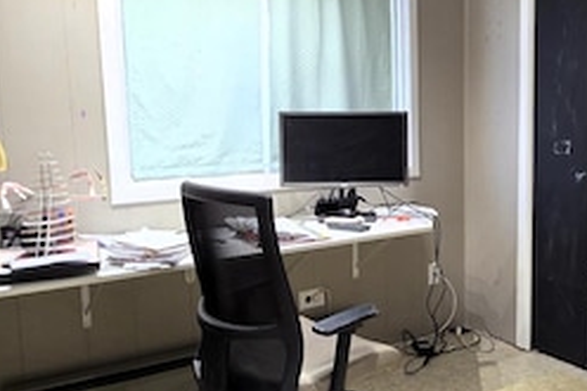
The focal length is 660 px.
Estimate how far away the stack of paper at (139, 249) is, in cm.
247.3
